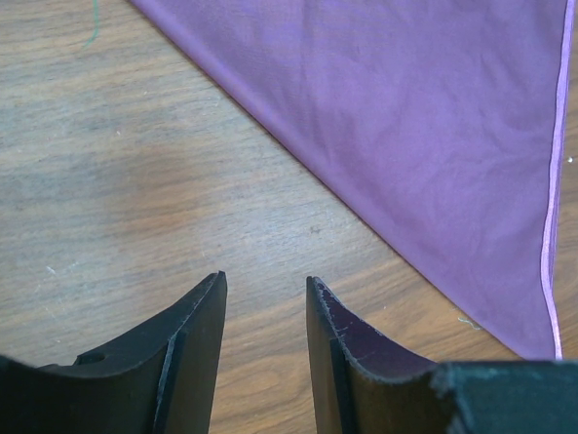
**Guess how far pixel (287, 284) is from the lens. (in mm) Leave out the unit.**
277

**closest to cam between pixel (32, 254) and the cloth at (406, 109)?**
pixel (32, 254)

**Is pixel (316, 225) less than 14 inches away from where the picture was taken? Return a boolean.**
true

